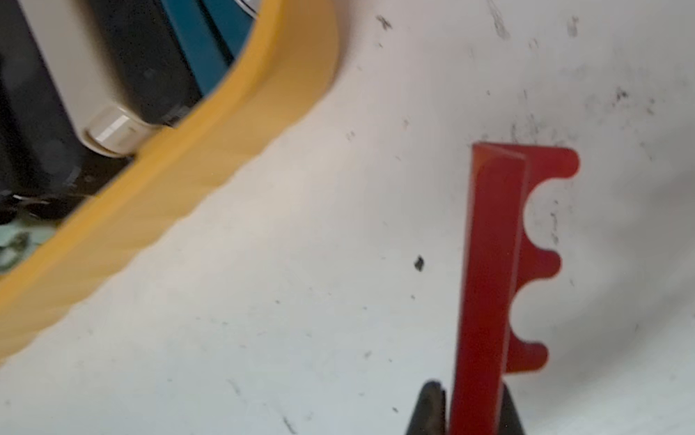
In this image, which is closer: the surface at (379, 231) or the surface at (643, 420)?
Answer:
The surface at (643, 420)
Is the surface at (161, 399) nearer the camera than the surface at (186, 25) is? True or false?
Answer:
False
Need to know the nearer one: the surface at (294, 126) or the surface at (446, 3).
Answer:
The surface at (446, 3)
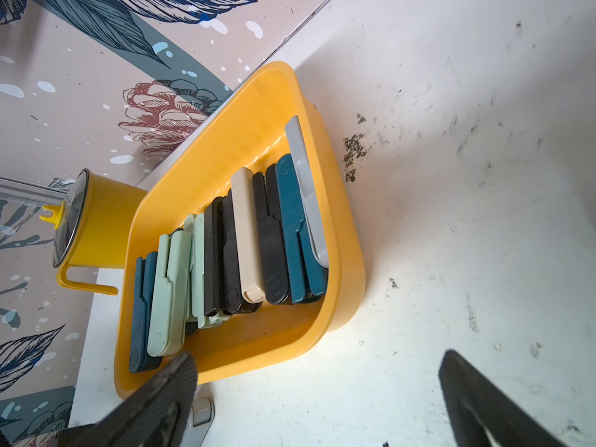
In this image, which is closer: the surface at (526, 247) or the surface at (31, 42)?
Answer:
The surface at (526, 247)
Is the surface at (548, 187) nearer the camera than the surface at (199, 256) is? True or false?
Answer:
True
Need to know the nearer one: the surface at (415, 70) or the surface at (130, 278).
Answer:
The surface at (415, 70)
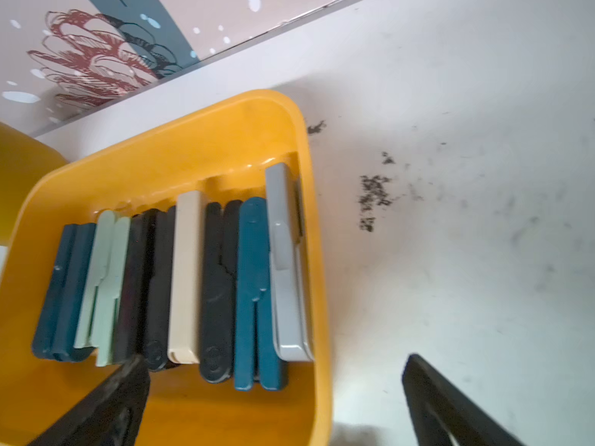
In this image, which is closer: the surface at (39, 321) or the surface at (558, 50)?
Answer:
The surface at (558, 50)
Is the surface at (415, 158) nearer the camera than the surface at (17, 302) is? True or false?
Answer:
True
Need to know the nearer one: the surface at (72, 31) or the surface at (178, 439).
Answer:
The surface at (178, 439)
